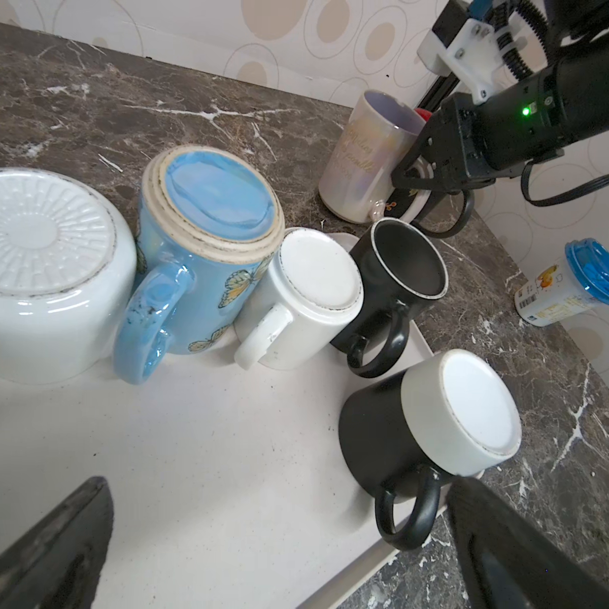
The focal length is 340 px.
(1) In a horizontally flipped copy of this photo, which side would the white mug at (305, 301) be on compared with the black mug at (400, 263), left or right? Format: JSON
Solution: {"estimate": "right"}
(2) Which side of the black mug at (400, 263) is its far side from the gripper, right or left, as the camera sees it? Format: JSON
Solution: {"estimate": "right"}
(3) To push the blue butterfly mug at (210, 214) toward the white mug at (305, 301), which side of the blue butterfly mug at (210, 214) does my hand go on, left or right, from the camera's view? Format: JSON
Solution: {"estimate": "left"}
